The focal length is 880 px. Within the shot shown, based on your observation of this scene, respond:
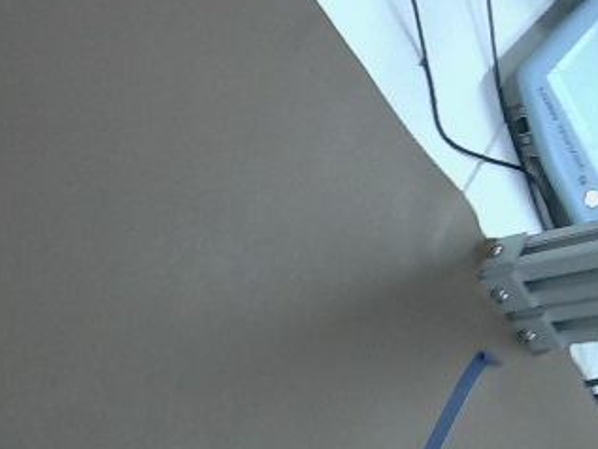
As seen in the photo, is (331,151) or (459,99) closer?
(331,151)

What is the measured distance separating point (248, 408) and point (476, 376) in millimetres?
161

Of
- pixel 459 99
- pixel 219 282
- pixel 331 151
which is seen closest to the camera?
pixel 219 282

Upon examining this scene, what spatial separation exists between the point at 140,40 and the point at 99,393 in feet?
0.512

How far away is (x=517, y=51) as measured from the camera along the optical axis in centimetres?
78.0

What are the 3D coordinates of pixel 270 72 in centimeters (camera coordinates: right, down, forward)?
(-1.4, -7.4, 43.5)

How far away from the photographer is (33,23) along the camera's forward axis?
1.154ft

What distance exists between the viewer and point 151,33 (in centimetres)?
39.2

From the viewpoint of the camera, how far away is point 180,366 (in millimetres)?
363

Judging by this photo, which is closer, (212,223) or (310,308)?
(212,223)

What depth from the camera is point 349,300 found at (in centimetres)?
43.8

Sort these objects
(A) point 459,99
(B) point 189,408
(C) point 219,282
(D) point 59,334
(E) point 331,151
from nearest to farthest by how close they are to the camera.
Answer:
(D) point 59,334 < (B) point 189,408 < (C) point 219,282 < (E) point 331,151 < (A) point 459,99

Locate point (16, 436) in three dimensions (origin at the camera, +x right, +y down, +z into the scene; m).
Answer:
(-0.103, 0.077, 0.308)

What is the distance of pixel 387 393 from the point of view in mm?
443

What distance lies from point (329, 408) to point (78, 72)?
191mm

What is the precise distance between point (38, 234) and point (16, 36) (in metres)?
0.080

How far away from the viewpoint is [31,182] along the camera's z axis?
0.335 metres

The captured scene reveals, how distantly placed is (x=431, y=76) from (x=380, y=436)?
13.49 inches

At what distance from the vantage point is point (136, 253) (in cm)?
36.1

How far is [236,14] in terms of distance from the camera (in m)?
0.428

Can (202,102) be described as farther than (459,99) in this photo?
No

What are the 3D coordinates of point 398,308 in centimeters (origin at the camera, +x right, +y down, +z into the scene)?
(5.1, 4.4, 46.0)

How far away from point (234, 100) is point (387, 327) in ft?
0.454
